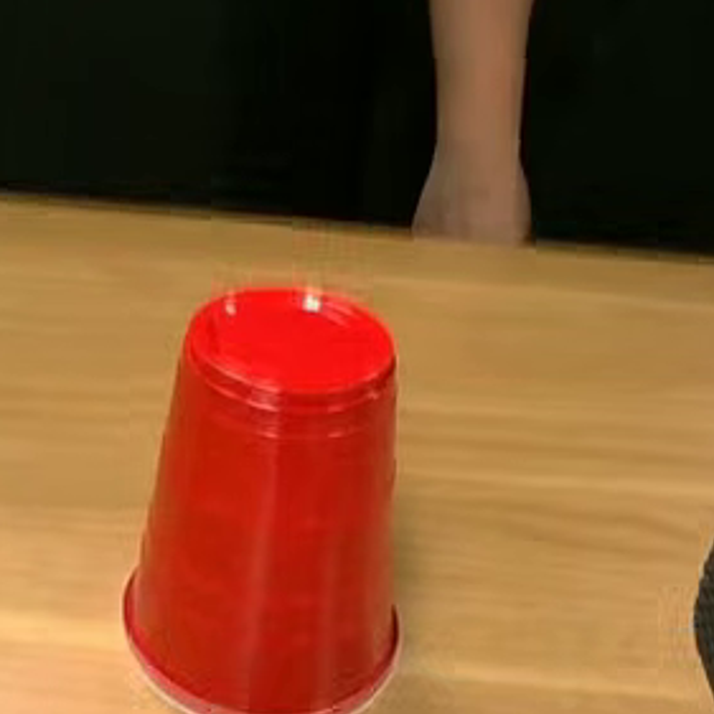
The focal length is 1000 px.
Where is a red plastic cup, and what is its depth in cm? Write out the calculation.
Location: (257, 611)
Edges: (151, 511), (390, 511)
Apparent span = 390 - 151 = 239 px
Physical span ≈ 7.2 cm
Depth = focal length * physical span / apparent span = 1000 * 7.2 / 239 = 30.1 cm
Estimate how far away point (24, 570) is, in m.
0.35
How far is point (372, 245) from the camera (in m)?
0.63
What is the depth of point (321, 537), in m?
0.28
